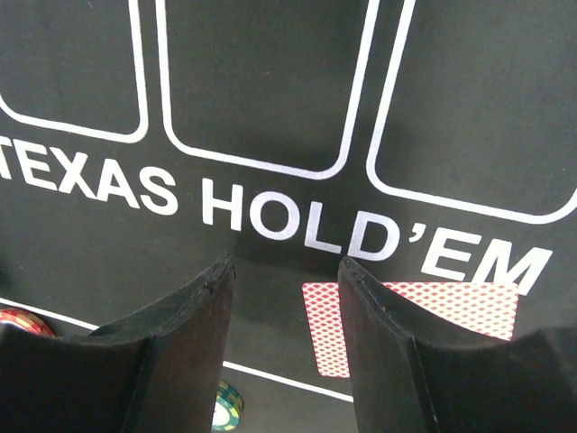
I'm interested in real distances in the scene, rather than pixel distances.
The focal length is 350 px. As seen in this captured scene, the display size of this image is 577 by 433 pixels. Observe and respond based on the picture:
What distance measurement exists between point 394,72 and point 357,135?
0.076 feet

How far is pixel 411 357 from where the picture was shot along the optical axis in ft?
0.206

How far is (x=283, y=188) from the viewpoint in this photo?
0.140 m

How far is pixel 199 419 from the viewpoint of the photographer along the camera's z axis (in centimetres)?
9.5

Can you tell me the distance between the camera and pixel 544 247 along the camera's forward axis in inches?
5.02

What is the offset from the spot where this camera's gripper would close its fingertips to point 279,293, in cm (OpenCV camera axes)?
(-0.3, 1.5, 1.8)

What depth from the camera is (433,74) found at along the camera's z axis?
0.356 ft

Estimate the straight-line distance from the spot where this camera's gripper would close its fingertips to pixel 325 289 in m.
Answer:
0.024

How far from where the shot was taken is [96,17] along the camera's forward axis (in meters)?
0.123

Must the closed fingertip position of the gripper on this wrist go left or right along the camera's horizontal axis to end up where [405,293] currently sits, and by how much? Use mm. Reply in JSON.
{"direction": "right", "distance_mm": 51}

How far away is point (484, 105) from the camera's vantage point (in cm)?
10.9

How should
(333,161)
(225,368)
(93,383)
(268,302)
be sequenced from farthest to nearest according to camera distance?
(225,368) → (268,302) → (333,161) → (93,383)

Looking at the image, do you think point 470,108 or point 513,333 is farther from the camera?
point 513,333

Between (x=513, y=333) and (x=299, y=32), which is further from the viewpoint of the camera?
(x=513, y=333)

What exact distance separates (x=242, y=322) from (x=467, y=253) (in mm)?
112

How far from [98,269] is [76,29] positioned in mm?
116

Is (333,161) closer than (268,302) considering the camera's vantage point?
Yes

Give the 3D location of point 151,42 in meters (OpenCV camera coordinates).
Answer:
(-0.048, -0.062, 0.123)

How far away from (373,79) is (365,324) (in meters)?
0.076

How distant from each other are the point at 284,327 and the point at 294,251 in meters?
0.048

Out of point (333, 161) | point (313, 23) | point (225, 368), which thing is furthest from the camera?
point (225, 368)

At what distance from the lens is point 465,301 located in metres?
0.146

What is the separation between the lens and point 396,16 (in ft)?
0.339

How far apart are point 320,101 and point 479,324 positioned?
0.115 metres

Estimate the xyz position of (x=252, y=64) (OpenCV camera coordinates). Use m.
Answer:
(-0.012, -0.053, 0.119)

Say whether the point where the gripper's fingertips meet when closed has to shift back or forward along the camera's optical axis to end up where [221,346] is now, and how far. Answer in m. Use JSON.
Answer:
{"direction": "back", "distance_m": 0.024}

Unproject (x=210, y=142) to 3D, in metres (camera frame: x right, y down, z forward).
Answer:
(-0.030, -0.030, 0.137)
